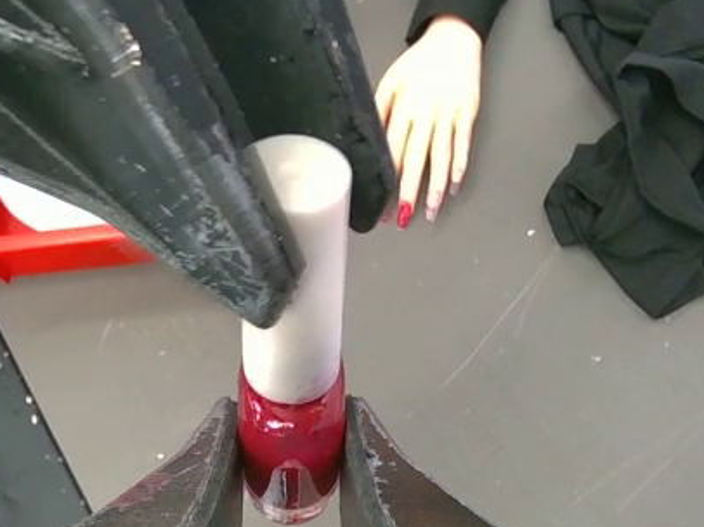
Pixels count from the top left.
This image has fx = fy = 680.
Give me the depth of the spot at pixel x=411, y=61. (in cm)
59.5 centimeters
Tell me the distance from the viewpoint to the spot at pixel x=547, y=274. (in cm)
54.8 centimeters
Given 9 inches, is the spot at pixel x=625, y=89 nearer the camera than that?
no
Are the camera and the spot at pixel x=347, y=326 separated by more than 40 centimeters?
yes
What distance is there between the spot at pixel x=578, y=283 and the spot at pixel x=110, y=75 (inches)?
20.4 inches
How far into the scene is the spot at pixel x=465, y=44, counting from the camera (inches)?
23.4 inches
